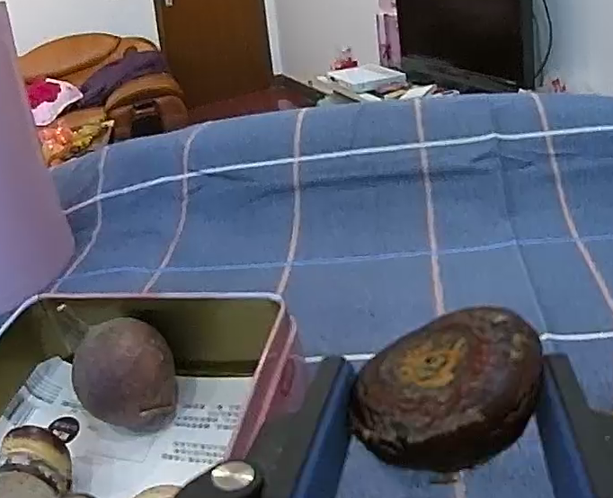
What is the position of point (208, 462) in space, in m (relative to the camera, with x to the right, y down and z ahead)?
(-0.043, 0.086, 0.212)

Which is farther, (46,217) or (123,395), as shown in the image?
(46,217)

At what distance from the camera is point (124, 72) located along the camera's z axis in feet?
10.695

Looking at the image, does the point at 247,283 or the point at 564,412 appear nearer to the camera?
the point at 564,412

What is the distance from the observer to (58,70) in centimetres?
331.8

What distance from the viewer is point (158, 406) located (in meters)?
0.226

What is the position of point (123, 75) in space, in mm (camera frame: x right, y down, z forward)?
(-1207, -1058, 3252)

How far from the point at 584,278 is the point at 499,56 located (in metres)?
1.494

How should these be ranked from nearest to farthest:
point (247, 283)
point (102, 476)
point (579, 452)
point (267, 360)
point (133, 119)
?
point (579, 452)
point (267, 360)
point (102, 476)
point (247, 283)
point (133, 119)

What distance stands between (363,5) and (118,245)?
2.618m

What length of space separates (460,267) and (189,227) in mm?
199

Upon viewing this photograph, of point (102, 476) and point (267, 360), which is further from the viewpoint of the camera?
point (102, 476)

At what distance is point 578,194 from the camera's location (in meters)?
0.330

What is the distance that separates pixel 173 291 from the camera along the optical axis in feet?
1.110

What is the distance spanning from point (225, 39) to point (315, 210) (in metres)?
4.148

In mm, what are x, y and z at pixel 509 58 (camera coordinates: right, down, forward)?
(596, -583, 1515)

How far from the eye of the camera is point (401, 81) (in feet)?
6.777

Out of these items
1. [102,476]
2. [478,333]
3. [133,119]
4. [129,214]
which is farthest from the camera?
[133,119]

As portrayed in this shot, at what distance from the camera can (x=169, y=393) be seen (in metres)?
0.233

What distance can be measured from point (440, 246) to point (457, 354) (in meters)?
0.229

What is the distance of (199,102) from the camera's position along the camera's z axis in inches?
167.78

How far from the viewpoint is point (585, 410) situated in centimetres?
8.7

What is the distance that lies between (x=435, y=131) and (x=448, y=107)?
0.026 metres
